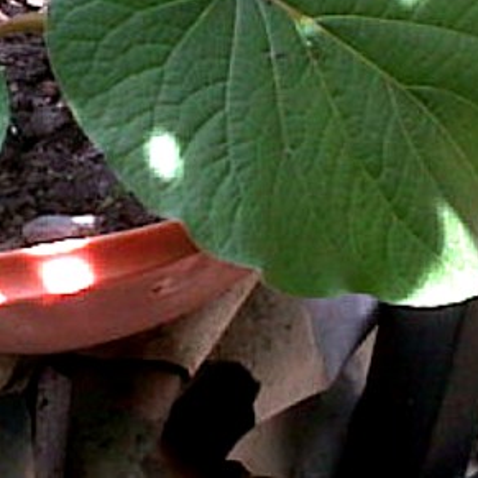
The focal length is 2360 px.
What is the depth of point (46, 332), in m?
0.96
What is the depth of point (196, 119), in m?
0.83
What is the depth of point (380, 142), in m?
0.84
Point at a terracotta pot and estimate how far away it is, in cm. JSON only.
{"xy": [9, 278], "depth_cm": 91.8}
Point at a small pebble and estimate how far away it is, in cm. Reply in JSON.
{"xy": [59, 227], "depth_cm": 95.0}
